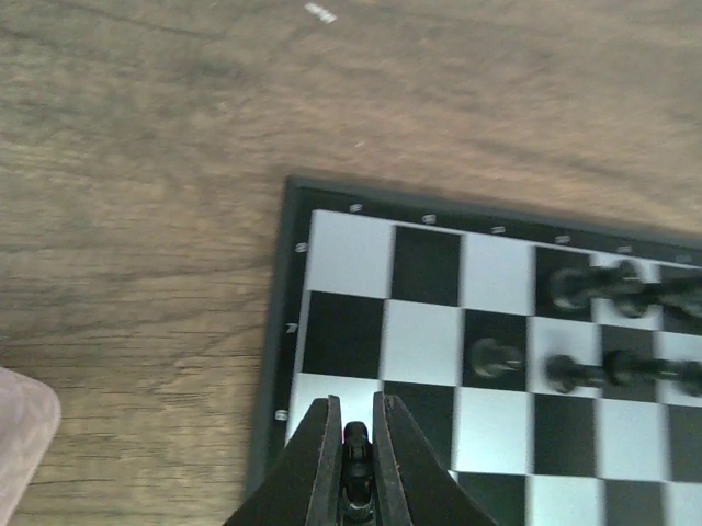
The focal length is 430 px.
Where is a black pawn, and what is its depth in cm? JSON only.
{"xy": [566, 375], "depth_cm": 17.2}
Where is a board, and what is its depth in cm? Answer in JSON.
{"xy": [393, 279], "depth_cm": 17.5}
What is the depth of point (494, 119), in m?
0.219
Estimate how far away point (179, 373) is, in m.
0.169
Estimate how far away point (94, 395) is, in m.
0.162
